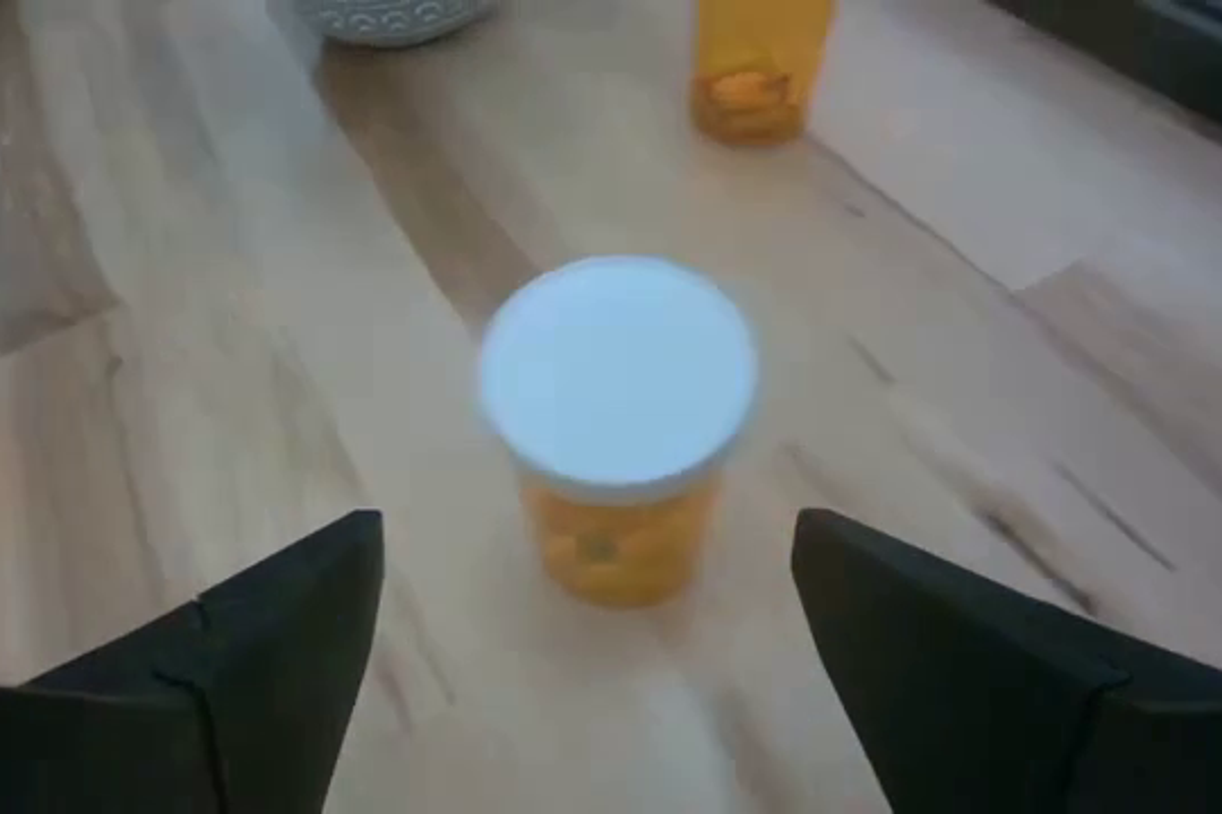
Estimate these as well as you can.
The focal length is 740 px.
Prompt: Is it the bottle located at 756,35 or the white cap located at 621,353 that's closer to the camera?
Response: The white cap

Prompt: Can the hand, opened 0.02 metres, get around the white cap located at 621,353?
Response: No

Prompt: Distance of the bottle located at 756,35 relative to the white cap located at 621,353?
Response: About 5.8 inches

